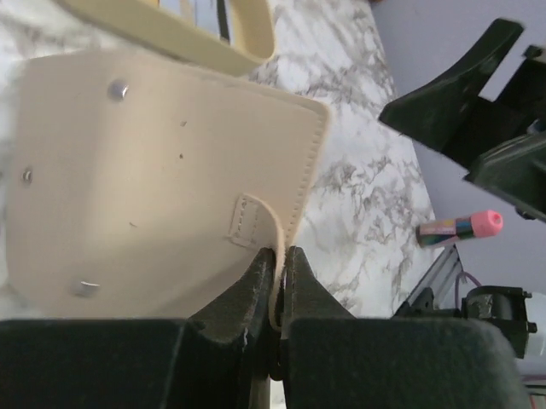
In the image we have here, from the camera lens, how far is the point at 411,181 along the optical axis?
682mm

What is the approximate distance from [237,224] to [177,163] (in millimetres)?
33

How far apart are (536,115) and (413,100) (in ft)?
0.270

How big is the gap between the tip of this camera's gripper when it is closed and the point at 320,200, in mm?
278

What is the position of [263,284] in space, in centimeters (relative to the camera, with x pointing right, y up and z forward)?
(-0.3, -2.2, 10.1)

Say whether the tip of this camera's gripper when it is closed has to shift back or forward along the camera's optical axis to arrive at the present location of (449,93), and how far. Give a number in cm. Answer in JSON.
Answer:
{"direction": "forward", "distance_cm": 9.5}

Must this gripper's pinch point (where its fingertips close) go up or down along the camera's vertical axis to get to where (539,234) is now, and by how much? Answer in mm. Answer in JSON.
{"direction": "down", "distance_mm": 38}

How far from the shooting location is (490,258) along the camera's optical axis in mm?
729

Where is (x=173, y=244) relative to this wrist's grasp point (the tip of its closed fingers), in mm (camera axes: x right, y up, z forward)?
(-43, 4, 1)

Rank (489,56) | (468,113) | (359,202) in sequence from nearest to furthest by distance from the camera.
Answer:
(489,56), (468,113), (359,202)

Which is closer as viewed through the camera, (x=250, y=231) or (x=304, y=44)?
(x=250, y=231)

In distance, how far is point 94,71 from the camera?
148mm

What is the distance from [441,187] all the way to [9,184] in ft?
2.401

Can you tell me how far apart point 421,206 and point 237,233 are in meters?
0.619

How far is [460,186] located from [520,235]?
0.150m

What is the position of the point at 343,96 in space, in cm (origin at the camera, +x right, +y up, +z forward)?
(10.4, 15.9, 54.0)

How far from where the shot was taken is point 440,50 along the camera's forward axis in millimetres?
708

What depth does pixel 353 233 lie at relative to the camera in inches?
18.21

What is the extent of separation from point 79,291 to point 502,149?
204 mm

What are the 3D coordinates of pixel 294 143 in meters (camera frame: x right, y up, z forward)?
(0.008, 0.023, 0.138)

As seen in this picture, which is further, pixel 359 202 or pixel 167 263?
pixel 359 202

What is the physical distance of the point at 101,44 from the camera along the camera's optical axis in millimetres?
259

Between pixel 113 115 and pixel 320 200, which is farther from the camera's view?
pixel 320 200

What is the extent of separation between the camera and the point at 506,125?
244 millimetres

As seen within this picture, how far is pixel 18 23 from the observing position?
0.727 ft

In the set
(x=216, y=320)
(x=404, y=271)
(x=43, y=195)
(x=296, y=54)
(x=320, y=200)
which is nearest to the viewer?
(x=216, y=320)

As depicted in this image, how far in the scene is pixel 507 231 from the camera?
0.701 metres
